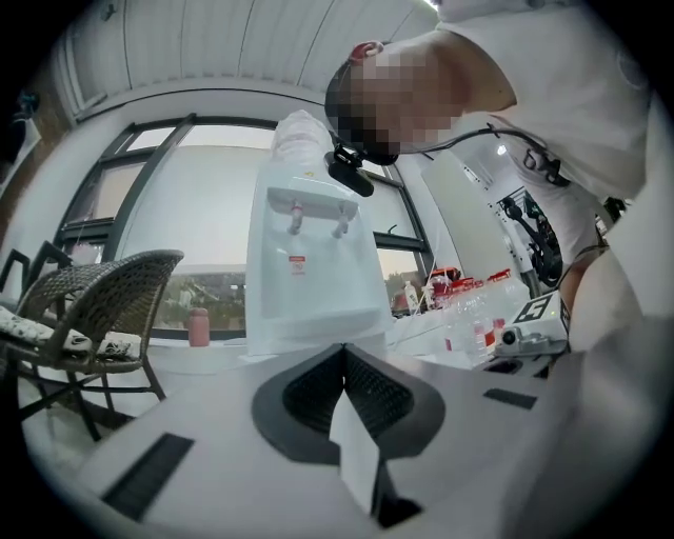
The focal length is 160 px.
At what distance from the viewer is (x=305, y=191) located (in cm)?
36.4

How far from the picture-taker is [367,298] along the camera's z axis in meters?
0.361

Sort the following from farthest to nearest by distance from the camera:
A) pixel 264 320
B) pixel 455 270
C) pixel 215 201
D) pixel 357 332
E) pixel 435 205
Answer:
1. pixel 435 205
2. pixel 455 270
3. pixel 215 201
4. pixel 357 332
5. pixel 264 320

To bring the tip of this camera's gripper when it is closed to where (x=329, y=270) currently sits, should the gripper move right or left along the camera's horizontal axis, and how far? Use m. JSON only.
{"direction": "left", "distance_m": 0.034}

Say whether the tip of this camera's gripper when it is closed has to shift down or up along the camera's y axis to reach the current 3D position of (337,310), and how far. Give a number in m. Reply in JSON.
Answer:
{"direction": "down", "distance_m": 0.034}

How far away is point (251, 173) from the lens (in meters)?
1.084

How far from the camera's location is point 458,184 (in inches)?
47.19

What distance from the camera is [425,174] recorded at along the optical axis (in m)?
1.509

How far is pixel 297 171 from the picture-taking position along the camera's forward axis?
376mm

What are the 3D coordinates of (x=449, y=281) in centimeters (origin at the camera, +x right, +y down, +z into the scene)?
(88.1, 10.5, 114.3)

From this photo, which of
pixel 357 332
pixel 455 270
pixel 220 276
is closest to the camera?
pixel 357 332

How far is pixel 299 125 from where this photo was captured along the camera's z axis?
20.42 inches

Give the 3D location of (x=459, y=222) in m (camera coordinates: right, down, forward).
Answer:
(1.093, -0.425, 1.232)

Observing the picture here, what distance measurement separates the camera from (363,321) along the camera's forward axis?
29.9 centimetres

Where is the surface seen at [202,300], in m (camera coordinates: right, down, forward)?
(-0.769, 0.178, 0.717)

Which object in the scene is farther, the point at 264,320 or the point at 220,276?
the point at 220,276

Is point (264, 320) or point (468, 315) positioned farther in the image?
point (468, 315)

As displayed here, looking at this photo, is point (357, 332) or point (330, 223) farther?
point (330, 223)

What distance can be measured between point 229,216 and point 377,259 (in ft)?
3.455

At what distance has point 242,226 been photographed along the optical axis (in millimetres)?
943

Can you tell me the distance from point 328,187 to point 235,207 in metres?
0.921

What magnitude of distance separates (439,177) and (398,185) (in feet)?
1.670

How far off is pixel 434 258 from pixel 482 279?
48.1cm

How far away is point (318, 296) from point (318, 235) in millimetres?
148

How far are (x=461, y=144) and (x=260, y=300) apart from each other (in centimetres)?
364.4

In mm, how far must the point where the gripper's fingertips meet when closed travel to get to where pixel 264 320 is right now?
187

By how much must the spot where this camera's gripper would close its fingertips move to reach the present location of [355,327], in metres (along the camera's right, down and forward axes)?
(0.020, 0.059, 0.181)
